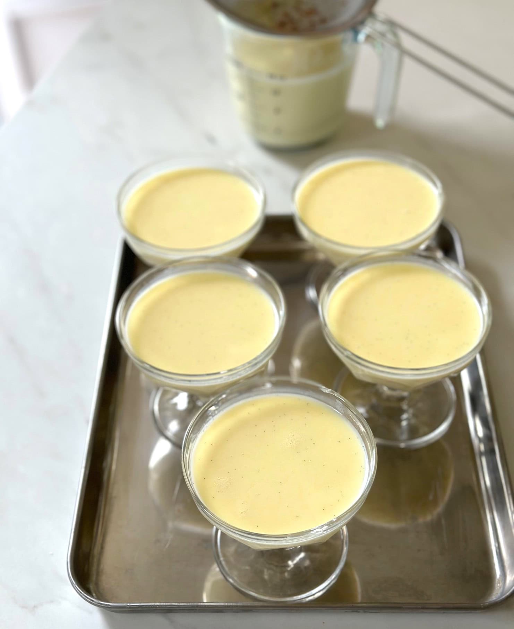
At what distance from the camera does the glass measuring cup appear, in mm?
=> 745 mm
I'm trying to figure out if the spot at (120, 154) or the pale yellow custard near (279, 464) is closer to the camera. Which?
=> the pale yellow custard near (279, 464)
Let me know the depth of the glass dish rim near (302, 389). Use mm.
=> 595 mm
